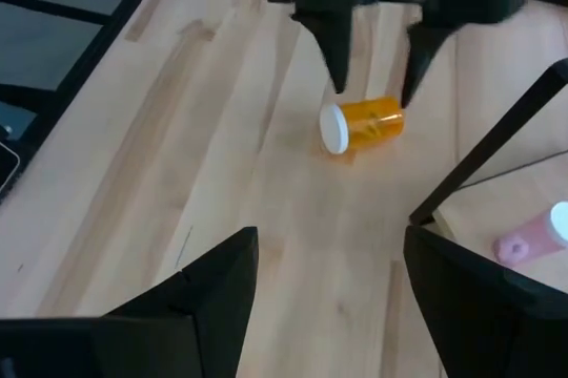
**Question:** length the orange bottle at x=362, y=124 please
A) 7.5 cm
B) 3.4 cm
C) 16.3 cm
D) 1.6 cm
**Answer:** A

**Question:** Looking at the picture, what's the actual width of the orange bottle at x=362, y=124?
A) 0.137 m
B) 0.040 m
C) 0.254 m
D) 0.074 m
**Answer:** B

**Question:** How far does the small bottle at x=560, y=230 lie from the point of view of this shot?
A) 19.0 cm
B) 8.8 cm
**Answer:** A

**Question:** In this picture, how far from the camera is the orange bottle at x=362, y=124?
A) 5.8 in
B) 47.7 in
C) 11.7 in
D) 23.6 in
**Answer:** C

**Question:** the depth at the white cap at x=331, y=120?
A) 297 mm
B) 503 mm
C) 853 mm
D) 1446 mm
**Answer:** A

